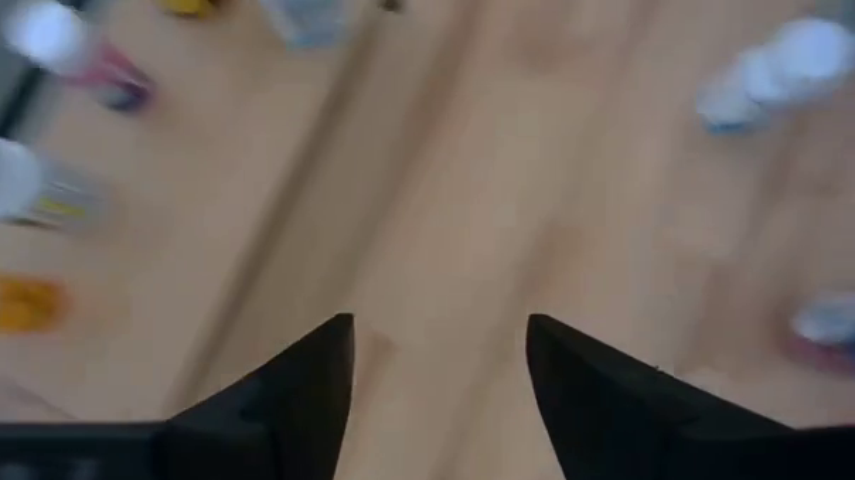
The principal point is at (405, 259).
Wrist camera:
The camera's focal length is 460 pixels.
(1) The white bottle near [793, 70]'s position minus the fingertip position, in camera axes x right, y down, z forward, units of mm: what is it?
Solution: (231, -137, 172)
